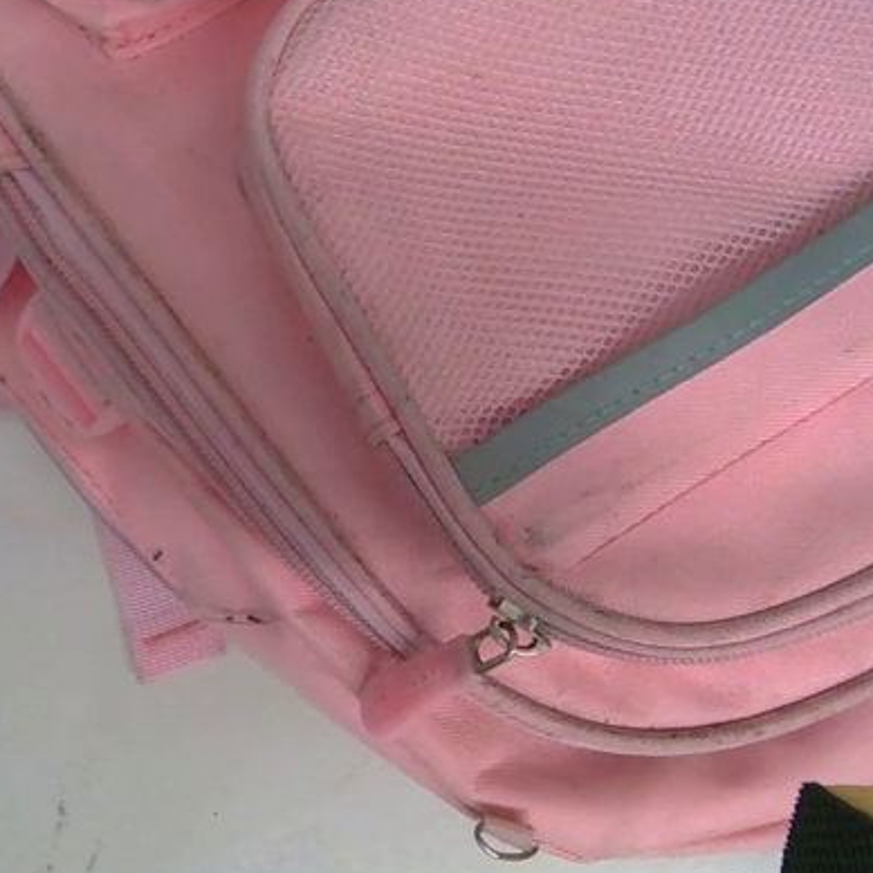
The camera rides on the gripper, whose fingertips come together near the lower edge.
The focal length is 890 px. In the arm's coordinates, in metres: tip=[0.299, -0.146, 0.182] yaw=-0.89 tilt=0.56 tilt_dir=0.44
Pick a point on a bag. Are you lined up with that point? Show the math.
Bag: at (546, 348)
Where the gripper would land: (266, 682)
Gap right in the image ≈ 0.042 m
Gap up in the image ≈ 0.066 m
Image right, in the arm's axes = (cos(yaw), sin(yaw)) = (cos(-0.89), sin(-0.89)) = (0.629, -0.777)
Image up, in the arm's axes = (-sin(yaw), cos(yaw)) = (0.777, 0.629)
Move = gap right × image right + gap up × image up = 0.042 × (0.629, -0.777) + 0.066 × (0.777, 0.629) = (0.078, 0.009) m
New position = tip + move = (0.299, -0.146) + (0.078, 0.009) = (0.377, -0.137) m
Distance to move = √(0.078² + 0.009²) = 0.079 m
Lined up (within 0.02 m)? 0.079 ≥ 0.02, so no
